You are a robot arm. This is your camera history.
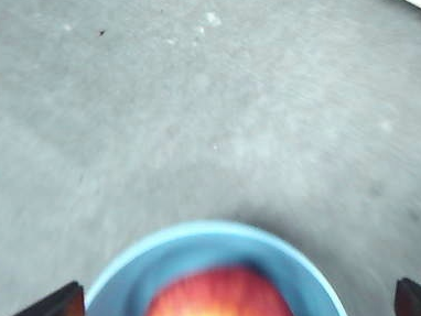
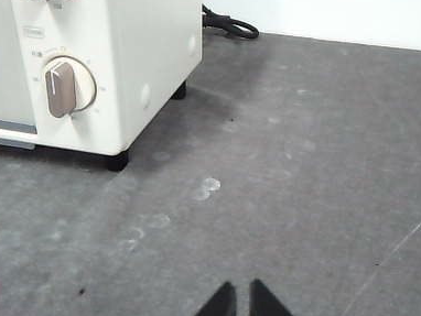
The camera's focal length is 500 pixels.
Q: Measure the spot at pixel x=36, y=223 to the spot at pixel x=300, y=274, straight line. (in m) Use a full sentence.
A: The distance separating the spot at pixel x=36, y=223 and the spot at pixel x=300, y=274 is roughly 0.173 metres.
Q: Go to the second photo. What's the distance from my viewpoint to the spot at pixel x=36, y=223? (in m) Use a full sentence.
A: The estimated depth of the spot at pixel x=36, y=223 from the camera is 0.332 metres.
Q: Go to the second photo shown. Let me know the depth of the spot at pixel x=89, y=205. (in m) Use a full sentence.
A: The spot at pixel x=89, y=205 has a depth from the camera of 0.349 metres.
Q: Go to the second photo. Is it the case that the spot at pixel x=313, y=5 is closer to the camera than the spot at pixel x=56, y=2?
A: No.
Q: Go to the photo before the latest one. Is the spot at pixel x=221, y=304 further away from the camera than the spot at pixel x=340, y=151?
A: No.
